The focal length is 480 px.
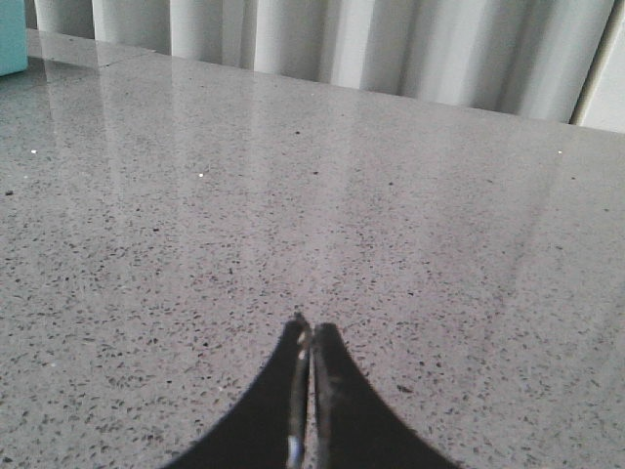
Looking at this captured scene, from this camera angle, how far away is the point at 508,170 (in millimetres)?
426

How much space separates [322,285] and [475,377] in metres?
0.084

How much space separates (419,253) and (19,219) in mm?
230

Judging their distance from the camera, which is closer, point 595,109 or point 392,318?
point 392,318

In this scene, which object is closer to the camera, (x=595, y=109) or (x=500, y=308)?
(x=500, y=308)

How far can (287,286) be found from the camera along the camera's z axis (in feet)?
0.801

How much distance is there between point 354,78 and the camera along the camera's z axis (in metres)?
0.624

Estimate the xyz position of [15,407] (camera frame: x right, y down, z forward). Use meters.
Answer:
(-0.105, 0.064, 0.168)

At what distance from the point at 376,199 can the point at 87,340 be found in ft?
0.694

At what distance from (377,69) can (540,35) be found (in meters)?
0.196

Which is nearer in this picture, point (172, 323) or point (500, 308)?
point (172, 323)

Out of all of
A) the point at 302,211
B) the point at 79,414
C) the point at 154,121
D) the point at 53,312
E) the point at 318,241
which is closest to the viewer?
the point at 79,414

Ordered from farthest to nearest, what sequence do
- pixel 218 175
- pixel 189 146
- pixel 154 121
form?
1. pixel 154 121
2. pixel 189 146
3. pixel 218 175

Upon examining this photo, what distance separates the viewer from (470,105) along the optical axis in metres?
0.613

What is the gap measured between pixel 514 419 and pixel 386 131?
0.342 metres

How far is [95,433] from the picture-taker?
6.43 inches

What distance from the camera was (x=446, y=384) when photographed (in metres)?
0.200

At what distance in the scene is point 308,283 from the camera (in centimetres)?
24.9

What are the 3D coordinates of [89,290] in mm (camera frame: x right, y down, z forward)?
(-106, 31, 225)

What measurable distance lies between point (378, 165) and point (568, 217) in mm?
149

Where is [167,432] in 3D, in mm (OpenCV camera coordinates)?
(-51, 72, 167)

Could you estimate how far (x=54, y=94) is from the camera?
46.2cm

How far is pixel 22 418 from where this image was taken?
165mm
